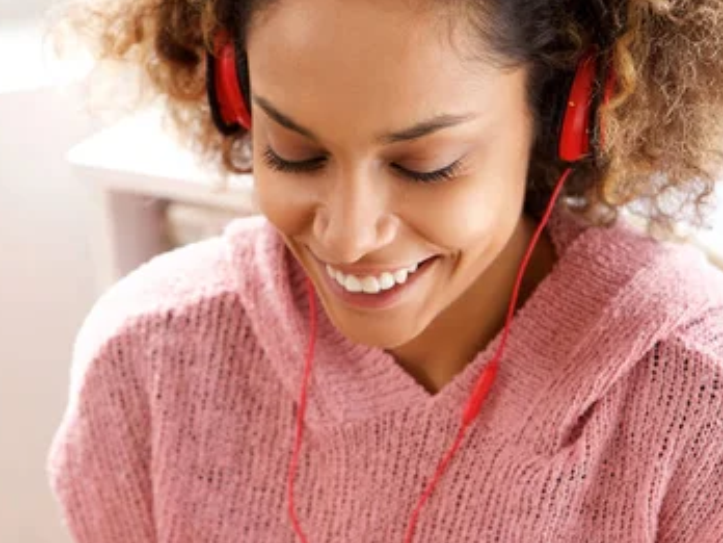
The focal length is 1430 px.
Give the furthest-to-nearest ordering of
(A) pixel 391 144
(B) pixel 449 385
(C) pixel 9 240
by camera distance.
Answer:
(C) pixel 9 240, (B) pixel 449 385, (A) pixel 391 144

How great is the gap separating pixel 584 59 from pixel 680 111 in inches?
3.6

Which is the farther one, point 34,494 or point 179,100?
point 34,494

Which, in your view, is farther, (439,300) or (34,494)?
(34,494)

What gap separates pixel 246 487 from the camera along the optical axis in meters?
1.18

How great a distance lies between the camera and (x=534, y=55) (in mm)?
949

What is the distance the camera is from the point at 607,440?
3.46ft

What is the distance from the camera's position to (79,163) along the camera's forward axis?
4.82ft

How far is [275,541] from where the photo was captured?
1.17 m

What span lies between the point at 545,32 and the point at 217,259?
1.24ft

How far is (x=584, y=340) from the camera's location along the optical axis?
105 centimetres

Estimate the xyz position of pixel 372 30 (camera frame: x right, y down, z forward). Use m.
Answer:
(0.01, -0.15, 0.88)

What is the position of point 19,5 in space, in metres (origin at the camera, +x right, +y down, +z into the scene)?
(-0.40, -0.31, 1.71)

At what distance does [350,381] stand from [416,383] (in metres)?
0.05

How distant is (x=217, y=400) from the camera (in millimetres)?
1175

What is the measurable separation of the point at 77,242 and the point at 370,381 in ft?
2.13

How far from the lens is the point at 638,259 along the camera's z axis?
1.07m

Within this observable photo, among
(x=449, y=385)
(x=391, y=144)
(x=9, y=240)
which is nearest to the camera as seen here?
(x=391, y=144)

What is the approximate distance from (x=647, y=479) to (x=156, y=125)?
2.41ft

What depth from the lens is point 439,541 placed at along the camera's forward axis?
1107 mm

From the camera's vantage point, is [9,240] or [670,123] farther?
[9,240]

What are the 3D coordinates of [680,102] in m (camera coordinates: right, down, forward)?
(0.22, -0.12, 1.00)
